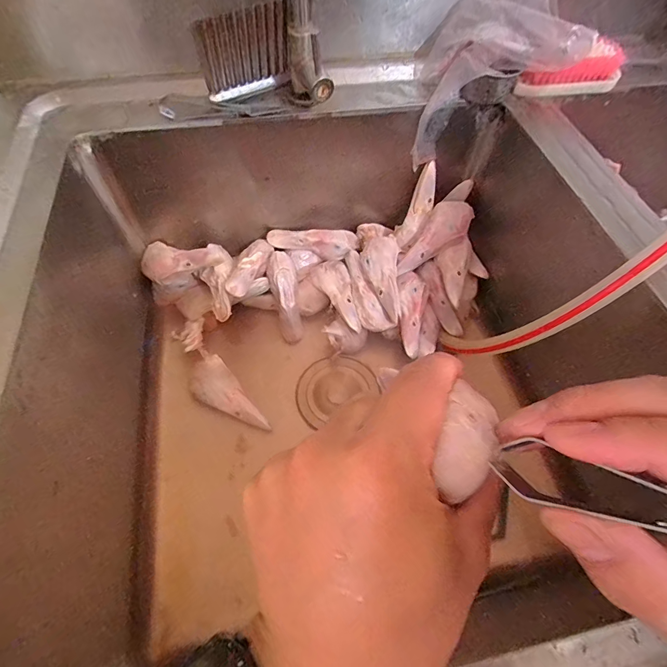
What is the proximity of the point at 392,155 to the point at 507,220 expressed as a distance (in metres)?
0.180

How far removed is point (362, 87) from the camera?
1.550 feet

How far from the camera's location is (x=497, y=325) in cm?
56.6

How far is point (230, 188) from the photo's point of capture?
1.734ft

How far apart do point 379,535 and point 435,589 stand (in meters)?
0.029

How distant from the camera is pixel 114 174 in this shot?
1.512ft

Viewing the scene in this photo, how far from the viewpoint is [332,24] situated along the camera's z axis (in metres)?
0.447

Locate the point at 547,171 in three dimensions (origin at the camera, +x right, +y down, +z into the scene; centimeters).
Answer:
(23.9, -18.1, 42.9)

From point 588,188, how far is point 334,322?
0.331 m

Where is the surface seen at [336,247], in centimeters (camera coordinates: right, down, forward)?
(0.4, -12.8, 57.2)

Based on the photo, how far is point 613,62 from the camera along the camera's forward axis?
0.462 metres

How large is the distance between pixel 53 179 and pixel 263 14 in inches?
10.34

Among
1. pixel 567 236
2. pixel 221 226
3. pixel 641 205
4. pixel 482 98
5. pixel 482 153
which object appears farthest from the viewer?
pixel 221 226

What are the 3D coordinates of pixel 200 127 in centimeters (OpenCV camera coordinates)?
(-15.4, -23.9, 44.7)

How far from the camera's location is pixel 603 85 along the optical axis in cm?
48.8

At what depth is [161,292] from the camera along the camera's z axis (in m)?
0.580

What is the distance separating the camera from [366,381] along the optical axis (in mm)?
537

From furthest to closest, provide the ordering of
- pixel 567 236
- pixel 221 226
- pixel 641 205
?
pixel 221 226 > pixel 567 236 > pixel 641 205

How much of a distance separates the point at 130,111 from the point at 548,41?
18.57 inches

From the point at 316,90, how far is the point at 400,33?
16.1 cm

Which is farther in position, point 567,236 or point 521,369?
point 521,369

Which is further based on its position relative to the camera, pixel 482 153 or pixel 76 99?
pixel 482 153

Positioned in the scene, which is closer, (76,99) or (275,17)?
(275,17)
